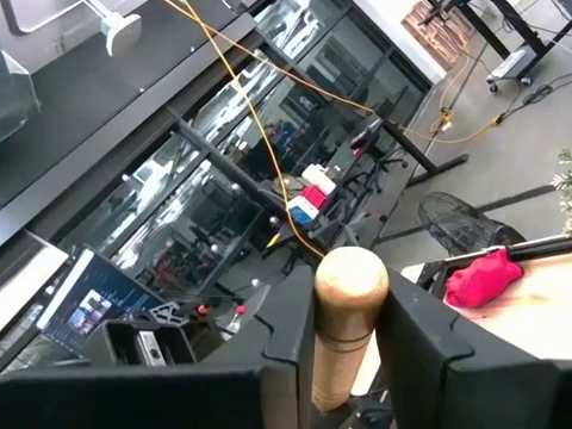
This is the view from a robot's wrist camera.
I'm trying to tell which is farther from the camera, the wooden handle at pixel <344, 321> or point <74, 197>.
I'd go with point <74, 197>.

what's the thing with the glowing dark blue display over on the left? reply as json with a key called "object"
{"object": "computer monitor"}

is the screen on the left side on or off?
it's on, with something showing on it.

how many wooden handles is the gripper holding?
just one

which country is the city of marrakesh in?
morocco

